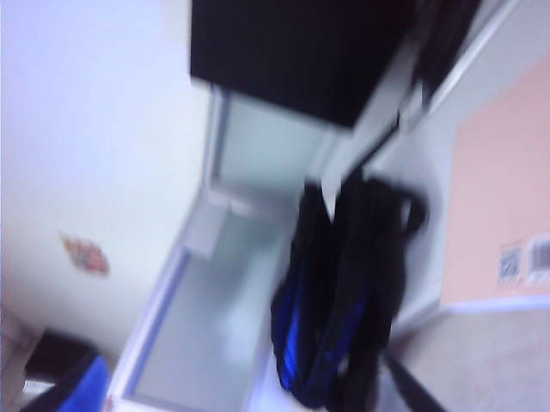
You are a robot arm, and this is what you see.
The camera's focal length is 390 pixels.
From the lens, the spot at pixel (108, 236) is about 158.1cm away.
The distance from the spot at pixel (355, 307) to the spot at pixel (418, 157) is 24.9cm.
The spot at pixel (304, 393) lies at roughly 57.3cm from the camera.
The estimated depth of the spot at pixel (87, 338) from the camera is 284.2cm.
